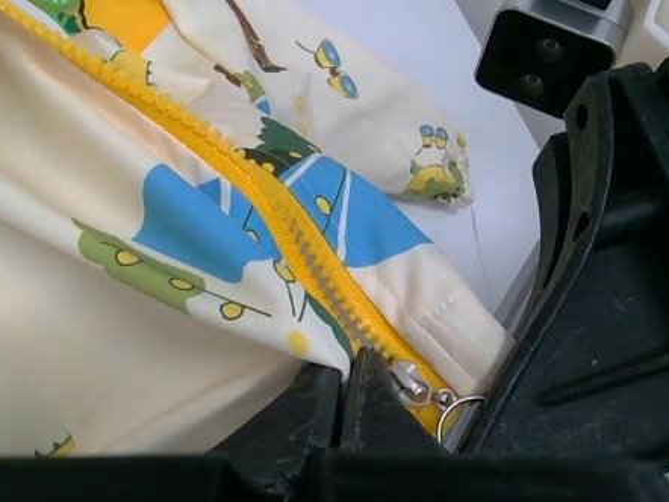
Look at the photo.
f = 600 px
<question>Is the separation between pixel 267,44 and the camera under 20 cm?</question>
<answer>no</answer>
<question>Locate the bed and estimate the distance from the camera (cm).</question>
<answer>can't see any bed</answer>
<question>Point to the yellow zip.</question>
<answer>239,177</answer>
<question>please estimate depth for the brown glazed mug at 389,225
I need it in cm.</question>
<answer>no brown glazed mug in this image</answer>
